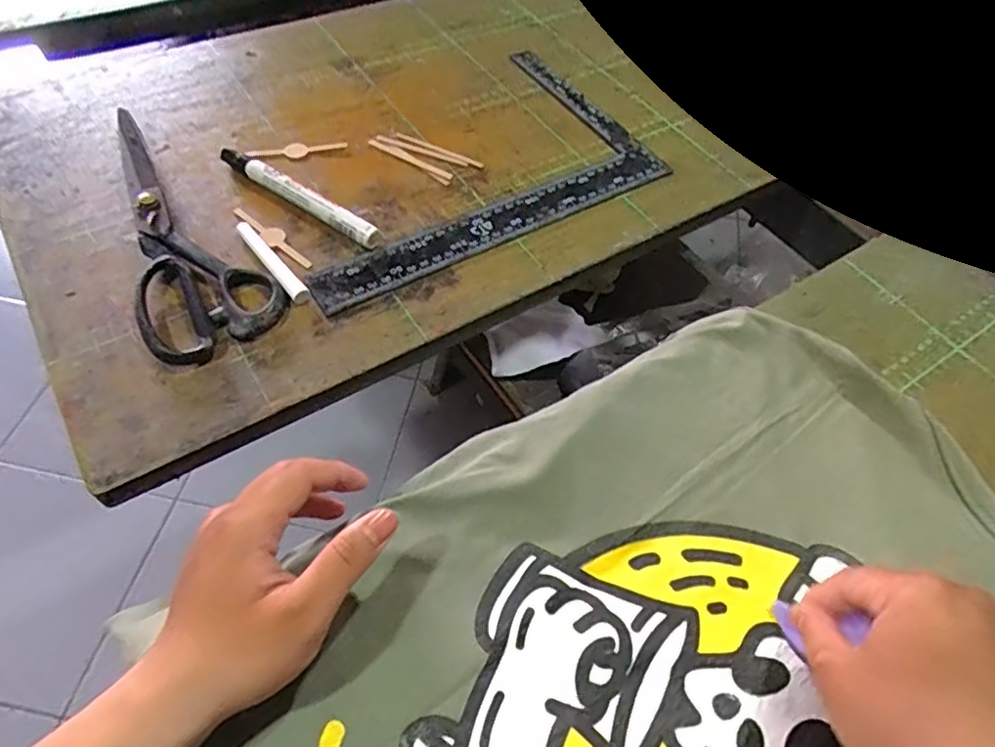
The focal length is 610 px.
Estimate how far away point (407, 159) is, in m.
0.49
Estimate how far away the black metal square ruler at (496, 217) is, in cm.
49.9
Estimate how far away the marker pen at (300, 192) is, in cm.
44.9
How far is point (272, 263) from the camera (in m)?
0.41
